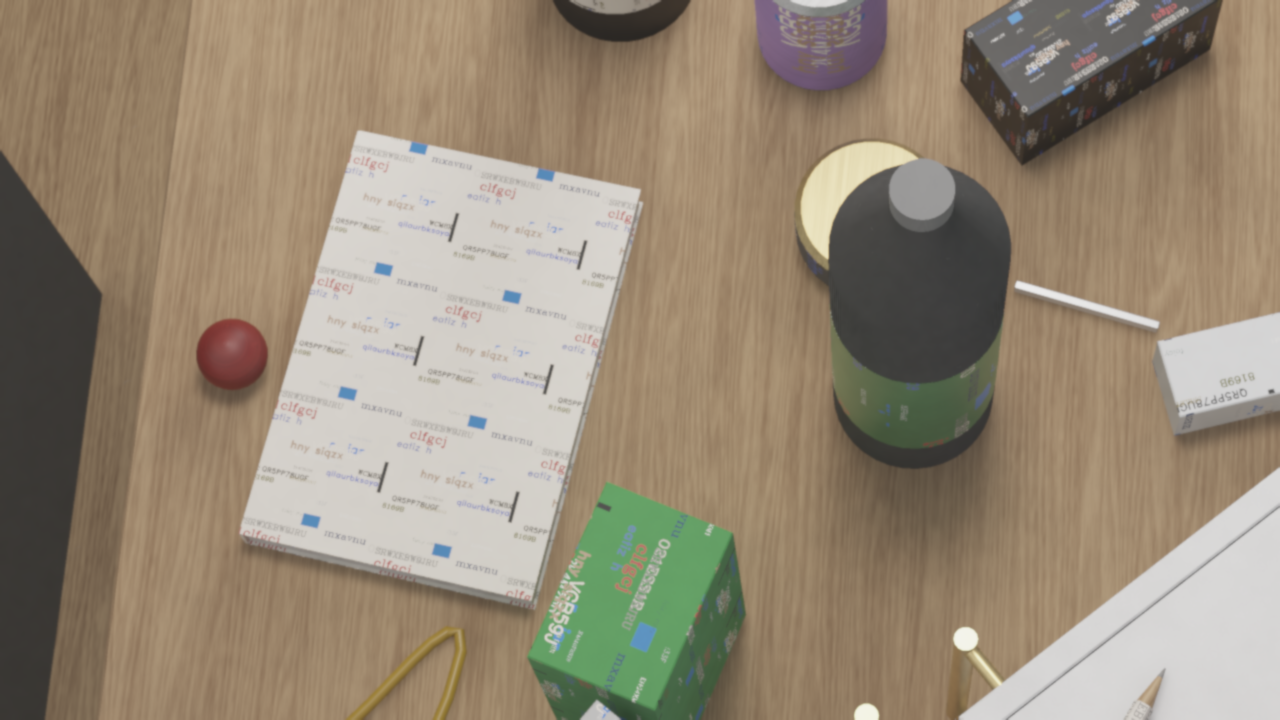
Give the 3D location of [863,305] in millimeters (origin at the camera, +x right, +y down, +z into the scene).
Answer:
(106, -26, 1496)

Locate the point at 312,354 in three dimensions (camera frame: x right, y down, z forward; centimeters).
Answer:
(-18.1, -0.3, 173.9)

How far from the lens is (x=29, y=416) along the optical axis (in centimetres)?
249.8

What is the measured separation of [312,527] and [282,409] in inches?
2.76

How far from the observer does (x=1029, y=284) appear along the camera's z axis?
173.9cm

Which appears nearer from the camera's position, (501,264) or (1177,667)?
(1177,667)

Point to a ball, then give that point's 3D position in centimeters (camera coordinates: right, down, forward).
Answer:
(231, 354), at (-22.4, -0.3, 172.3)

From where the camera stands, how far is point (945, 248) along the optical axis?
146.1 centimetres

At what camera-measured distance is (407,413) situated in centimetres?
172.4

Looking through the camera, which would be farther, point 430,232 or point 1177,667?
point 430,232

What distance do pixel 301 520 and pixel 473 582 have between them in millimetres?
101

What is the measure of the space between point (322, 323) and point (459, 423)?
0.098 metres

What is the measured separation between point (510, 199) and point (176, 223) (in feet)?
0.639

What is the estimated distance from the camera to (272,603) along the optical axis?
1718 millimetres

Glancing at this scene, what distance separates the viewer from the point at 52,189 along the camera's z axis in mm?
2735

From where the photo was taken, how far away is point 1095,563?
5.555ft

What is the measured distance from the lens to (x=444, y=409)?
5.654 feet

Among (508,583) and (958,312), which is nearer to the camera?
(958,312)
